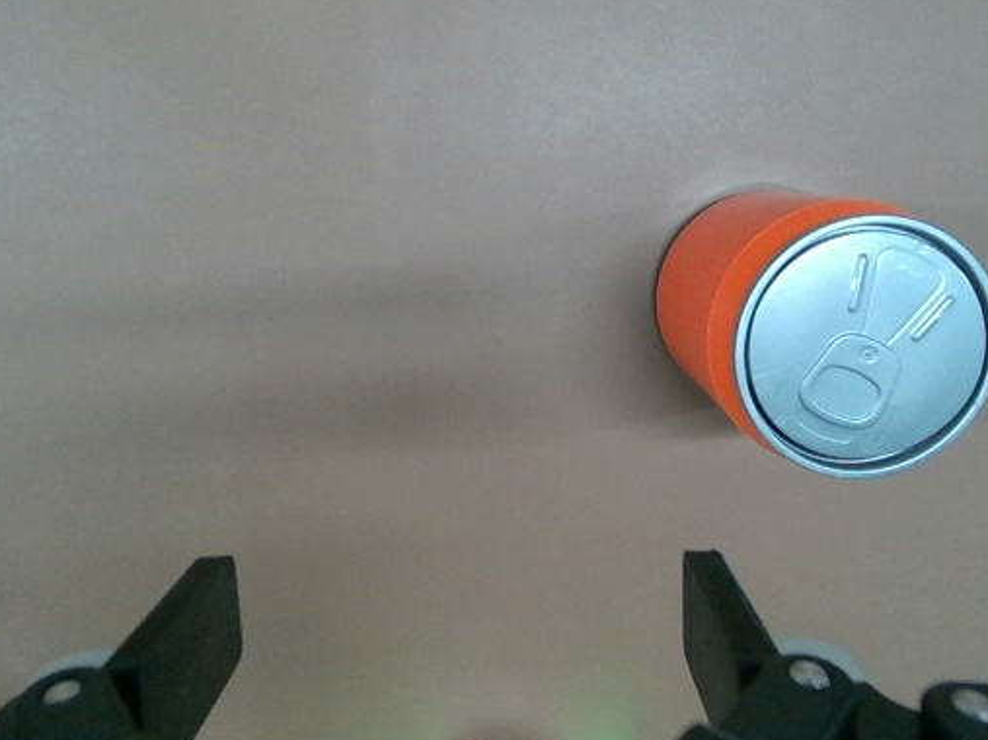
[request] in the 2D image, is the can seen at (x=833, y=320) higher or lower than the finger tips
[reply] Higher
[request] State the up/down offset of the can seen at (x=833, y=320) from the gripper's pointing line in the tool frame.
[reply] Up by 0.7 centimetres
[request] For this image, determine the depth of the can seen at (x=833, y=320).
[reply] 45.8 centimetres
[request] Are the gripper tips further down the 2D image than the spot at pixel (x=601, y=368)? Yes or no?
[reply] Yes
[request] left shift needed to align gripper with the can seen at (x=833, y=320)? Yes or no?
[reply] No
